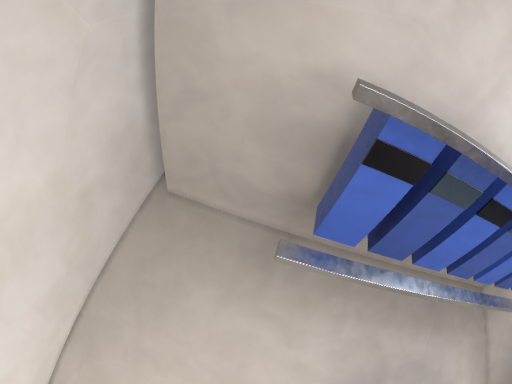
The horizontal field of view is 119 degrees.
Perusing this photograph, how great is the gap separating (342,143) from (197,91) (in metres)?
0.89

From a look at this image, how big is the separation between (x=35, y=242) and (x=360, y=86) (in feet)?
4.95

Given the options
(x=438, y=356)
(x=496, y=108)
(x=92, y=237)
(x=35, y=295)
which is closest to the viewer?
(x=496, y=108)

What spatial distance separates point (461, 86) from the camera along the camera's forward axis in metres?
0.84

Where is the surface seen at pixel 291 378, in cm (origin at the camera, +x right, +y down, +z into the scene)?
(24.5, 128.6, 134.8)

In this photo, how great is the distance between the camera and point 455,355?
1.47 meters

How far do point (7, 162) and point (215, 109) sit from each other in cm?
114.1

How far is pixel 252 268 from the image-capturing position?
1.85m

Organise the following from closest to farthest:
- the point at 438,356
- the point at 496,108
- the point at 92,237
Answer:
1. the point at 496,108
2. the point at 92,237
3. the point at 438,356

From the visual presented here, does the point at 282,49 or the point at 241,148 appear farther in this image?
the point at 241,148

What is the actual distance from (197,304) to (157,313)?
0.30 metres

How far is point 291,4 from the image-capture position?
858 mm

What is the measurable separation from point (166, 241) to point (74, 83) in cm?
135.3

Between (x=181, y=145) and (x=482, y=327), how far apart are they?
3676mm

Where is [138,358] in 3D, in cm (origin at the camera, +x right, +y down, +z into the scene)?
(-78.6, 111.4, 125.3)

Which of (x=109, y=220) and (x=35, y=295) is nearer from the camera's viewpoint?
(x=35, y=295)

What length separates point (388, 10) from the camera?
2.441ft

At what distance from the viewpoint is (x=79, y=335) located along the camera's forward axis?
4.010 feet

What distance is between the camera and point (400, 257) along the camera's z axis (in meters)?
1.25

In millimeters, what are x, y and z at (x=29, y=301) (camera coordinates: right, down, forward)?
(-1218, 589, 828)

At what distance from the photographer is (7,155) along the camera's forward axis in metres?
0.61

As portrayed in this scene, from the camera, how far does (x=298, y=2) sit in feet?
2.77

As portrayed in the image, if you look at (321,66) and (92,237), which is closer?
(321,66)
